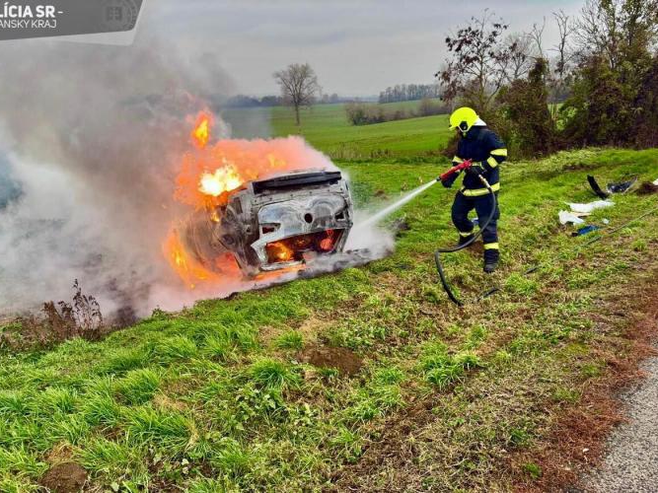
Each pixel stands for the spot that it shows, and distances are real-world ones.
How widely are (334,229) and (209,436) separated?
4256 mm

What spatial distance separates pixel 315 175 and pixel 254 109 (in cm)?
546

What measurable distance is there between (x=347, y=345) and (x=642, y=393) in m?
2.65

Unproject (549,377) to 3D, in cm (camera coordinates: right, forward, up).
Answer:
(203, 384, -120)

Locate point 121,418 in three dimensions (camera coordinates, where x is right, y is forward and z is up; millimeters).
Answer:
(-1775, 3355, -1473)

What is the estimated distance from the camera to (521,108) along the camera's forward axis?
903 inches

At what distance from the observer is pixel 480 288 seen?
6227 millimetres

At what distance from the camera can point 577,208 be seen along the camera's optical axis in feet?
34.2

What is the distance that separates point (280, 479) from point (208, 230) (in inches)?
210

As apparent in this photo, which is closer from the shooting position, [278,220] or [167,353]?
[167,353]

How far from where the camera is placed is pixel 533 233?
858 centimetres

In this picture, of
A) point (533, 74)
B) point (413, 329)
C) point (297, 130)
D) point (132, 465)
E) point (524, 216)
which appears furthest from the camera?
point (533, 74)

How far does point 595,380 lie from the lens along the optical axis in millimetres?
3759

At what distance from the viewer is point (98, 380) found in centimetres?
389

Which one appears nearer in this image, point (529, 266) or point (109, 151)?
point (529, 266)

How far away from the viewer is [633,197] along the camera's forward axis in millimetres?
11032

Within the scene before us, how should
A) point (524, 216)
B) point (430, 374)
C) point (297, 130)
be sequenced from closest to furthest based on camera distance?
point (430, 374) < point (524, 216) < point (297, 130)

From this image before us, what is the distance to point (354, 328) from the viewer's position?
4909 millimetres

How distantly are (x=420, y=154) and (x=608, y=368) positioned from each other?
24707mm

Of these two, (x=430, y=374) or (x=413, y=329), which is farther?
(x=413, y=329)

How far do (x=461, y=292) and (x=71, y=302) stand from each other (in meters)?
7.20

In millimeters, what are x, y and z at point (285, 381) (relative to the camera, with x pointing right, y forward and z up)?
(-424, 3878, -1300)

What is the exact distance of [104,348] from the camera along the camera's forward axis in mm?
5223
